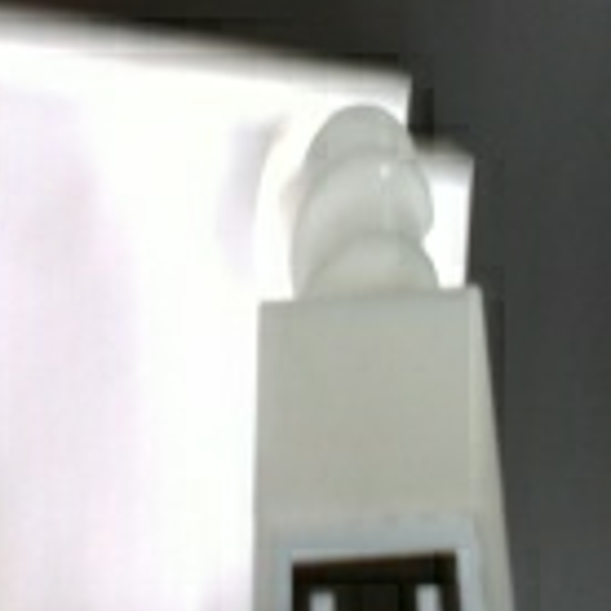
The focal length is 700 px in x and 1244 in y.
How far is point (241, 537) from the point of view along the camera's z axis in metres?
0.26

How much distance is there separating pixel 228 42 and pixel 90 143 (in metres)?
0.05

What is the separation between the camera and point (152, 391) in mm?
245

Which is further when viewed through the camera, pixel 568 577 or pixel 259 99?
pixel 568 577

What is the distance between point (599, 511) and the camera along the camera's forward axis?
26.6cm

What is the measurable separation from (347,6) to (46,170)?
0.10 m

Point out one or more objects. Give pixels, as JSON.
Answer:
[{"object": "leg", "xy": [382, 462]}]

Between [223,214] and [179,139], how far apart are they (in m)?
0.02

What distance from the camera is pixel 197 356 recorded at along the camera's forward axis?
24.4 centimetres

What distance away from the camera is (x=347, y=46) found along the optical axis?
0.23 m

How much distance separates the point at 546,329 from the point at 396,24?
3.31 inches

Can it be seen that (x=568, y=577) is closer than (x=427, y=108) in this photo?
No

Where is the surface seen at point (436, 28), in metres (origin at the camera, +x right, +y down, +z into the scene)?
(0.044, -0.052, 0.233)

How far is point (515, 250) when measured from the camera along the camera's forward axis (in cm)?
24.7

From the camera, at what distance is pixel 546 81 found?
238mm

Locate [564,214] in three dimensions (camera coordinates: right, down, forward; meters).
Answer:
(0.092, -0.018, 0.246)

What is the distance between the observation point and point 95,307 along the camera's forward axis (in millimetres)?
239

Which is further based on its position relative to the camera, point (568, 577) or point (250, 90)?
point (568, 577)
